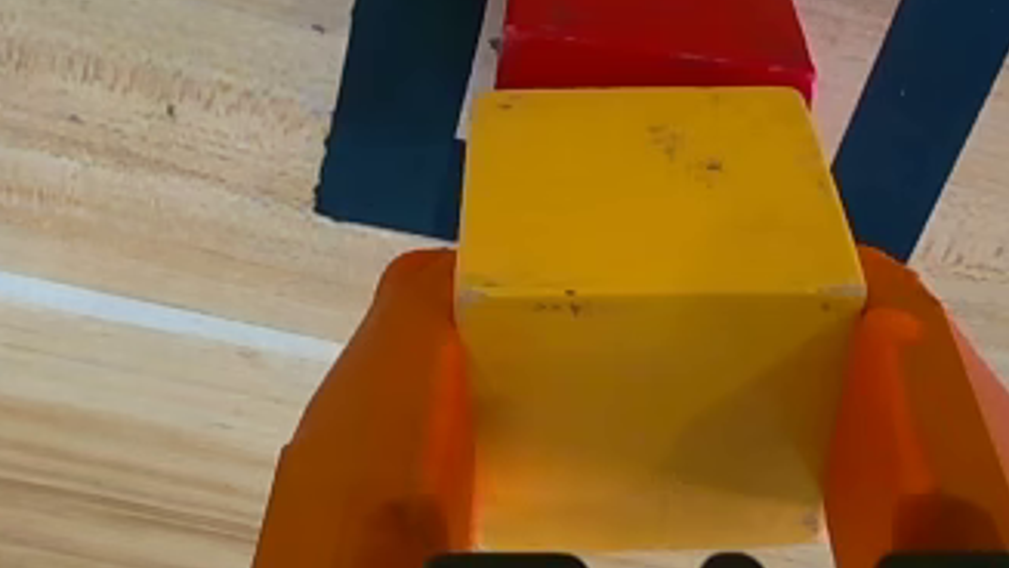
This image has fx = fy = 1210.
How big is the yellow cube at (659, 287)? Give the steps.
Physical span ~ 5.3 cm
Edges: (657, 92), (663, 545)
Span in the image = sqrt((663 - 657)**2 + (545 - 92)**2) = 453 px
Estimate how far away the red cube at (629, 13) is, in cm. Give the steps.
Physical span ~ 4.0 cm
Edges: (506, 8), (796, 20)
Span in the image = sqrt((796 - 506)**2 + (20 - 8)**2) = 290 px
Depth = focal length * physical span / span in the image = 1210 * 4.0 / 290 = 16.7 cm
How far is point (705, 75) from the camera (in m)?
0.152
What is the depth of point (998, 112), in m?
0.197
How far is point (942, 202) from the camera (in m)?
0.206
